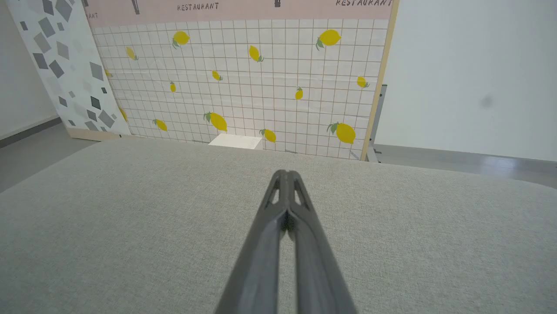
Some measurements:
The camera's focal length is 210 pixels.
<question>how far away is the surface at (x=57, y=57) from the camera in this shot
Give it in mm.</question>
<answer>1048 millimeters</answer>
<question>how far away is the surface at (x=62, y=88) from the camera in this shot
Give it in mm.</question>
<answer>1149 millimeters</answer>
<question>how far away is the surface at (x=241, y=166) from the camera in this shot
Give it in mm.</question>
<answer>406 millimeters</answer>
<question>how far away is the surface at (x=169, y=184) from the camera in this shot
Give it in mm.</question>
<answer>359 millimeters</answer>
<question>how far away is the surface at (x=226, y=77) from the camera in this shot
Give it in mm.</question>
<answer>897 millimeters</answer>
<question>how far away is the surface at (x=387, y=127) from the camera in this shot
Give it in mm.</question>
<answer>1009 millimeters</answer>
